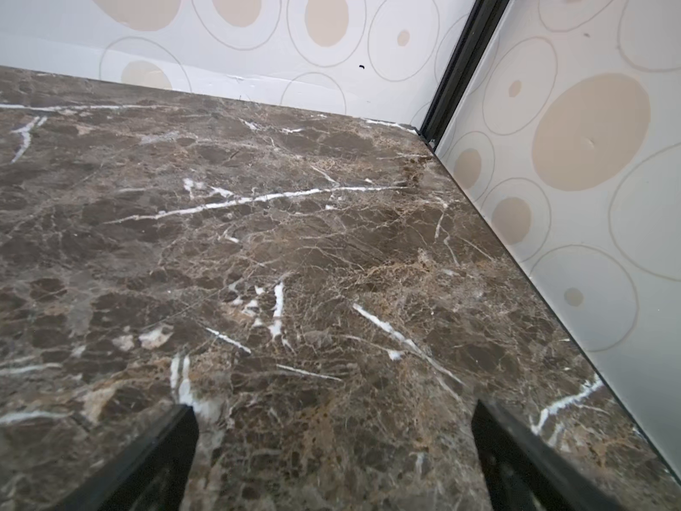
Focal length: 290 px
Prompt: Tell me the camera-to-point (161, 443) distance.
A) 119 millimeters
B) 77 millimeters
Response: B

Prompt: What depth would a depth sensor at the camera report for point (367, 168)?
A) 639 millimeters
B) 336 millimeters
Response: B

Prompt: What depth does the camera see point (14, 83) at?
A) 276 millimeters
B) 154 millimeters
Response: A

